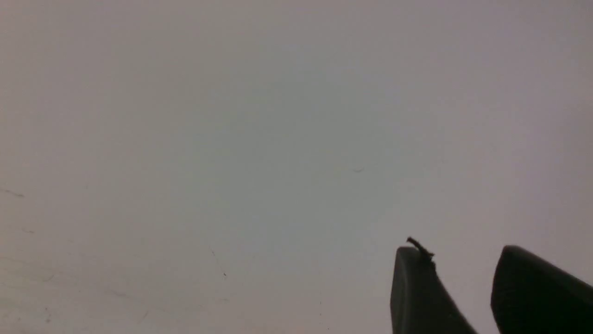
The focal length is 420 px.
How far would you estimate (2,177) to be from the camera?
1.105 feet

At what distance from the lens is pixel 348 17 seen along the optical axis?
14.83 inches

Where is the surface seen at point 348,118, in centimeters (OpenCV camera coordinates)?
(4.4, -4.9, 37.7)

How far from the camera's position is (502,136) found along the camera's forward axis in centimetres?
40.0

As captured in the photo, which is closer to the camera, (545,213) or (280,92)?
(280,92)

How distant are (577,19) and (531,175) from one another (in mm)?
159

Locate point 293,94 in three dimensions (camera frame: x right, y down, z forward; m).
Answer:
(-0.005, -0.069, 0.369)

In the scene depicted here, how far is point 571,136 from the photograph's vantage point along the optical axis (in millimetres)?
410

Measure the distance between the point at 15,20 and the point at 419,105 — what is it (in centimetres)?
34.9

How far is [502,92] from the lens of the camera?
39.9cm

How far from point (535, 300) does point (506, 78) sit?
356mm

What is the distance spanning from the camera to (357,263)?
38.3 cm

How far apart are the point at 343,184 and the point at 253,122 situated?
3.86 inches

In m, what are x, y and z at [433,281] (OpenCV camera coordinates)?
(0.031, 0.025, 0.096)

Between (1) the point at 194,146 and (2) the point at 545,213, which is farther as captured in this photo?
(2) the point at 545,213

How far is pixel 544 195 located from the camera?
1.340ft

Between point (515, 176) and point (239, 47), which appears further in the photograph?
point (515, 176)

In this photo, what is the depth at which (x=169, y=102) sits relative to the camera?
13.95 inches

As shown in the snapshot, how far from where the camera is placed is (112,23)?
0.347 m

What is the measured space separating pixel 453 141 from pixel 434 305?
33.1cm

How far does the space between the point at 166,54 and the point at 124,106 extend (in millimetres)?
55
